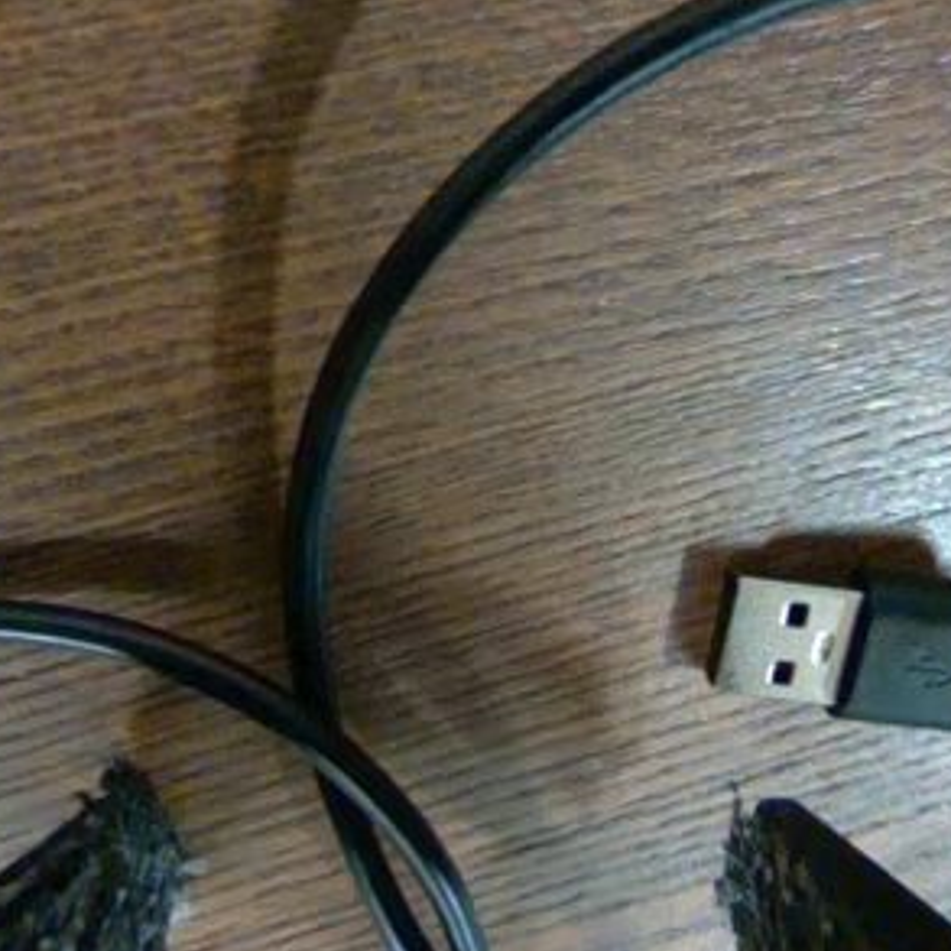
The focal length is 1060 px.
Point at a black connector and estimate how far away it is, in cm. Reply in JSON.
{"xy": [910, 650], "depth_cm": 10.2}
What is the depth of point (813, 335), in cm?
10.0
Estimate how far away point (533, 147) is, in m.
0.084
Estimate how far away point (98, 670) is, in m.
0.094
